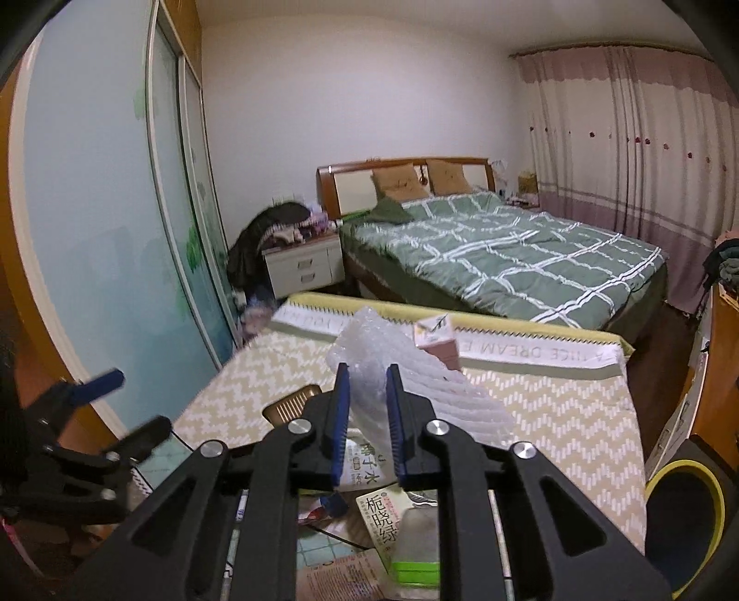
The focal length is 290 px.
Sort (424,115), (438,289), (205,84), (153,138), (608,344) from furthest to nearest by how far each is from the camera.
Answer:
(424,115) > (205,84) > (438,289) > (153,138) > (608,344)

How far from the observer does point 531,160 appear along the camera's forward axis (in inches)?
107.65

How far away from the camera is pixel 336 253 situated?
2140 millimetres

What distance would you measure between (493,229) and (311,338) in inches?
61.14

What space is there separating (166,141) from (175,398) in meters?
1.118

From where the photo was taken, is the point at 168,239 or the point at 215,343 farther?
the point at 215,343

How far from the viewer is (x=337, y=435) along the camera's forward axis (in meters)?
0.074

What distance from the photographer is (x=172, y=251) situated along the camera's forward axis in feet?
2.630

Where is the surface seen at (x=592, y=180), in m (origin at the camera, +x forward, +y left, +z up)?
(2.054, -2.385, 1.296)

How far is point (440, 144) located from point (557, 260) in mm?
1961

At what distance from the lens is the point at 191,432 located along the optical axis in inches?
12.14

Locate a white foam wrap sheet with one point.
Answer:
(416,389)

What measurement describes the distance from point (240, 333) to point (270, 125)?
170.0 cm

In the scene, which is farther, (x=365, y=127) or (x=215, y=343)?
(x=365, y=127)

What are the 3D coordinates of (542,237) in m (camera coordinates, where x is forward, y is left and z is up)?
(1.433, -1.057, 0.395)

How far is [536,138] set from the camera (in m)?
2.542

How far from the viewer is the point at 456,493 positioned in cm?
4.9

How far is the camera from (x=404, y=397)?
90mm
